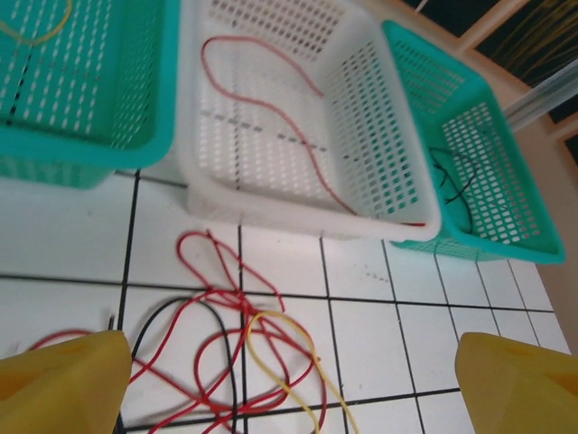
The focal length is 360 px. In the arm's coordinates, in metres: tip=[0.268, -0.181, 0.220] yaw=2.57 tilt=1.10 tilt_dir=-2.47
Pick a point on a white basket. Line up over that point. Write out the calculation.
White basket: pixel (246, 165)
Where the gripper would land: (127, 398)
Error right in the picture ≈ 0.070 m
Error up in the picture ≈ 0.232 m
Picture right, in the arm's axes = (cos(yaw), sin(yaw)) = (cos(2.57), sin(2.57)) = (-0.841, 0.541)
Picture up, in the arm's axes = (-sin(yaw), cos(yaw)) = (-0.541, -0.841)
Move = error right × picture right + error up × picture up = 0.070 × (-0.841, 0.541) + 0.232 × (-0.541, -0.841) = (-0.184, -0.157) m
Goal = tip + move = (0.268, -0.181) + (-0.184, -0.157) = (0.084, -0.338) m
Length of the move = √((-0.184)² + (-0.157)²) = 0.242 m
Lined up before the move (within 0.02 m)? 0.242 ≥ 0.02, so no
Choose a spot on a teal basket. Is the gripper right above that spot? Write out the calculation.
Teal basket: pixel (87, 95)
Where the gripper would land: (127, 398)
Error right in the picture ≈ -0.092 m
Error up in the picture ≈ 0.245 m
Picture right, in the arm's axes = (cos(yaw), sin(yaw)) = (cos(2.57), sin(2.57)) = (-0.841, 0.541)
Picture up, in the arm's axes = (-sin(yaw), cos(yaw)) = (-0.541, -0.841)
Move = error right × picture right + error up × picture up = -0.092 × (-0.841, 0.541) + 0.245 × (-0.541, -0.841) = (-0.055, -0.256) m
Goal = tip + move = (0.268, -0.181) + (-0.055, -0.256) = (0.213, -0.437) m
Length of the move = √((-0.055)² + (-0.256)²) = 0.262 m
Lined up (within 0.02 m)? 0.262 ≥ 0.02, so no
